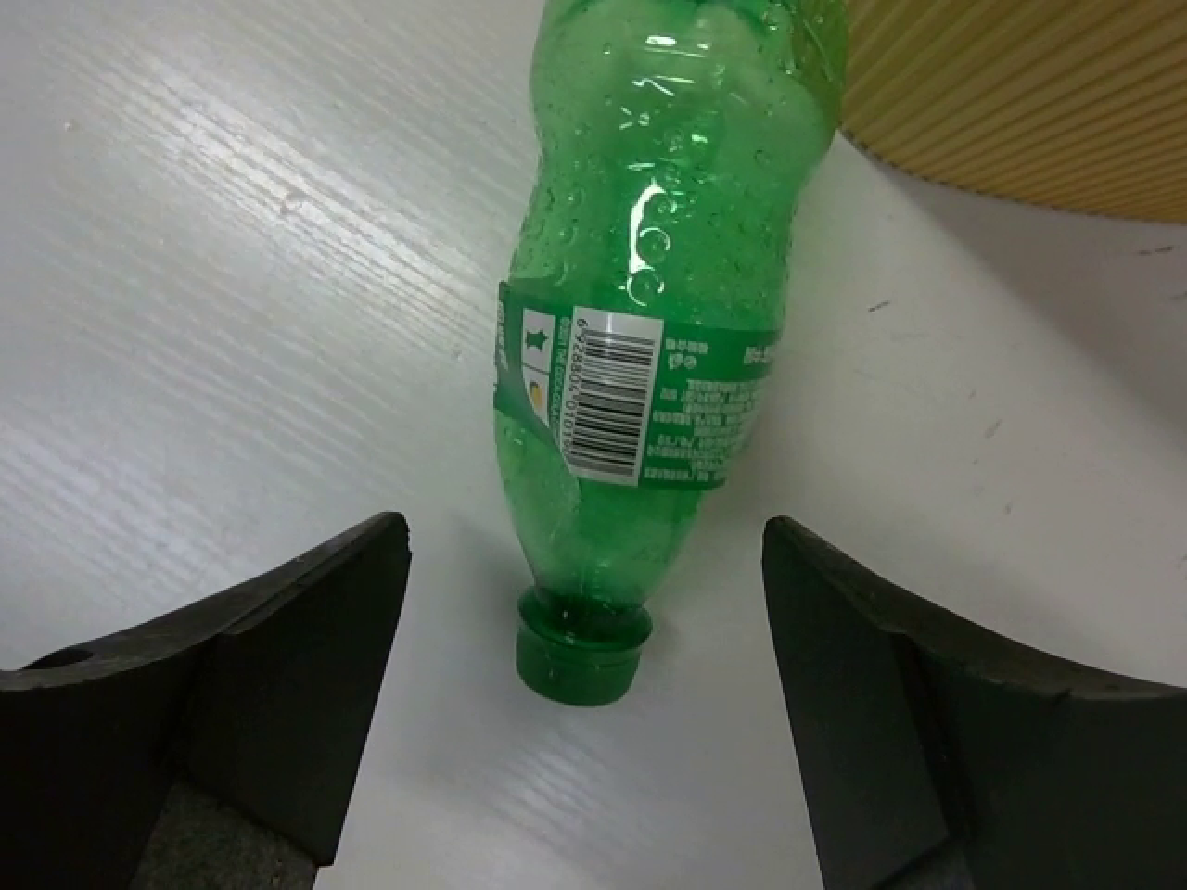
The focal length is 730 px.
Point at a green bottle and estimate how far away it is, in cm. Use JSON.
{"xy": [687, 112], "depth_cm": 12.9}
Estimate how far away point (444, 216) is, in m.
0.182
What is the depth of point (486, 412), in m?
0.186
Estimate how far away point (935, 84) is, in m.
0.150
